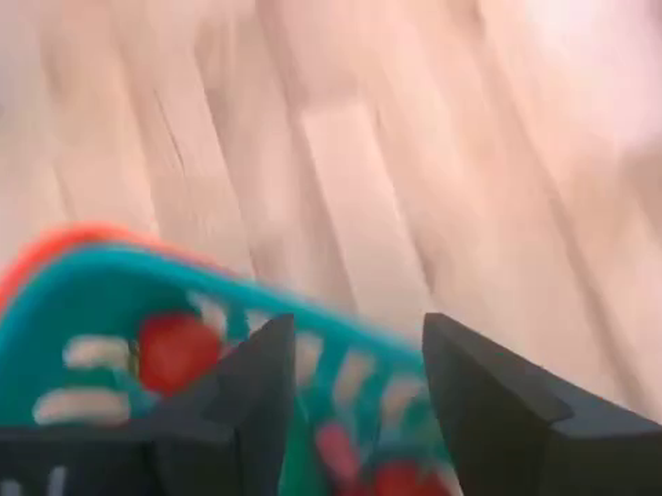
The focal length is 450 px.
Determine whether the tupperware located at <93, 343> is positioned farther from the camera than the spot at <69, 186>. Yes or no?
No.
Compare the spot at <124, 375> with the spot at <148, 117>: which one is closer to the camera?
The spot at <124, 375>.
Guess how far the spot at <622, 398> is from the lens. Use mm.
Approximately 250 millimetres.
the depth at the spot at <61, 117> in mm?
Approximately 273 millimetres.
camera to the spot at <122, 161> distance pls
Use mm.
Approximately 268 millimetres.
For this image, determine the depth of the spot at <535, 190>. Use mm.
Approximately 272 millimetres.
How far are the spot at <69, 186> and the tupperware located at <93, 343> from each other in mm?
Approximately 108 millimetres.
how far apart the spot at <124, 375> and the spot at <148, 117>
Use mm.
Approximately 154 millimetres.
